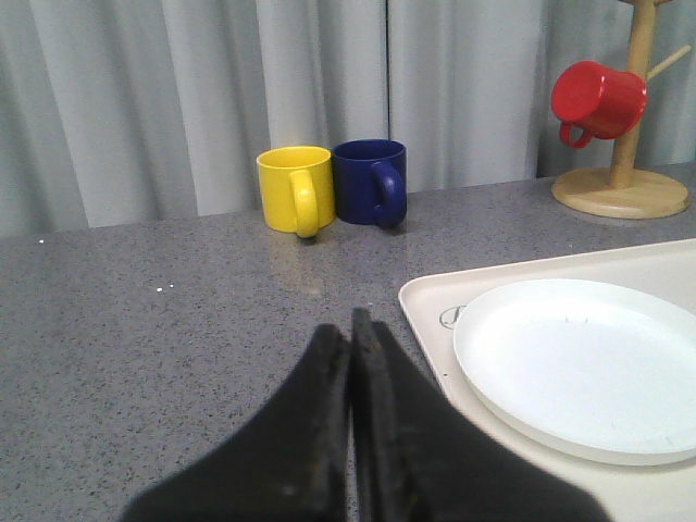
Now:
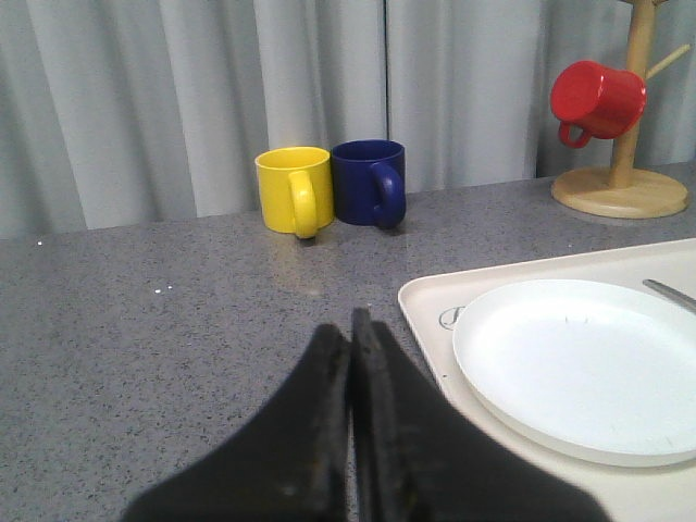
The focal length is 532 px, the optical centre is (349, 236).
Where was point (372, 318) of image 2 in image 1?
[372, 317]
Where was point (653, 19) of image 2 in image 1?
[653, 19]
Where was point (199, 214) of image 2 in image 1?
[200, 213]
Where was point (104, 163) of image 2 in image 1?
[106, 162]
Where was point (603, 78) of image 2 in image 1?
[603, 79]
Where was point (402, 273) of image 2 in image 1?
[403, 272]
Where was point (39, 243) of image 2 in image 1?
[41, 241]
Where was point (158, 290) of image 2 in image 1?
[159, 289]
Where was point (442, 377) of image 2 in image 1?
[442, 376]
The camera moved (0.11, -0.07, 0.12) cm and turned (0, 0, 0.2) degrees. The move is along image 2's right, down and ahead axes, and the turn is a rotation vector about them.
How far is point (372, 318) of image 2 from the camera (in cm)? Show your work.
Match in image 1: (372, 317)
Lens distortion: small
With the camera's turn undone = (372, 317) rotated by (0, 0, -0.2) degrees = (372, 317)
Shift in y = 317 − 318 = -1 px, too small to triangulate
Estimated depth ≈ 45.5 cm
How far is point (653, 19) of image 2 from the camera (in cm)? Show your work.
Match in image 1: (653, 19)
Lens distortion: small
With the camera's turn undone = (653, 19) rotated by (0, 0, -0.2) degrees = (652, 18)
Shift in x = 652 − 653 = -1 px, too small to triangulate
Estimated depth ≈ 56.5 cm
